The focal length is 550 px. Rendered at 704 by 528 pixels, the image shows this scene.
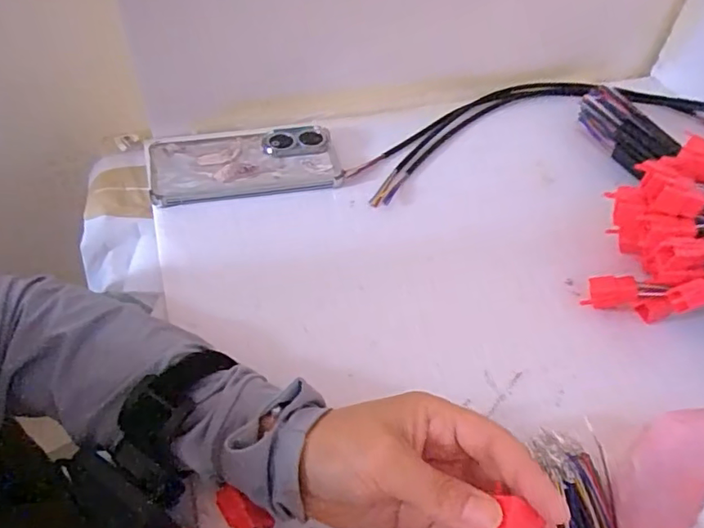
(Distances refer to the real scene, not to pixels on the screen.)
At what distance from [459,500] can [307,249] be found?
0.243 meters

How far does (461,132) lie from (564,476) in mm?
340

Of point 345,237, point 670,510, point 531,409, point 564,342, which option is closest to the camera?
point 670,510

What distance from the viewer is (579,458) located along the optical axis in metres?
0.323

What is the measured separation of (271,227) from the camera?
0.447 m

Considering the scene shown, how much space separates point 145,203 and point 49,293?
0.153 metres

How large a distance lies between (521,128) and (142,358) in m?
0.425

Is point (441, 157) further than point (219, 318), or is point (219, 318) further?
point (441, 157)

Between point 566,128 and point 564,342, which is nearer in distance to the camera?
point 564,342

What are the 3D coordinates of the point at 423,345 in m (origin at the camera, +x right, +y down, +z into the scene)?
(0.049, 0.057, 0.387)

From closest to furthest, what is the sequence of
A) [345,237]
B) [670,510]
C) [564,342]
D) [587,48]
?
[670,510]
[564,342]
[345,237]
[587,48]

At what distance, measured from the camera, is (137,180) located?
0.484m

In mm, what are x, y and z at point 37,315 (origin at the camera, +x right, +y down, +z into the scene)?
(-188, 30, 315)

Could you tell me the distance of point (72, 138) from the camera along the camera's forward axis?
1.822ft

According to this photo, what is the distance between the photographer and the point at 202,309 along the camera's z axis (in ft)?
1.276

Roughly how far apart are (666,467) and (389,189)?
0.921ft

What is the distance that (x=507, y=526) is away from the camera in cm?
22.7

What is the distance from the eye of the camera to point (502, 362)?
384 millimetres

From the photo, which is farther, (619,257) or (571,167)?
(571,167)

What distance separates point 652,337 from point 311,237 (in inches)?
10.38

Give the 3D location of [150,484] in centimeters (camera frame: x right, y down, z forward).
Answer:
(-10.9, 11.8, 28.7)

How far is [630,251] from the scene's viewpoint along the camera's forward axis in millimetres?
459

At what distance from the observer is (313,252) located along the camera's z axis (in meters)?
0.435
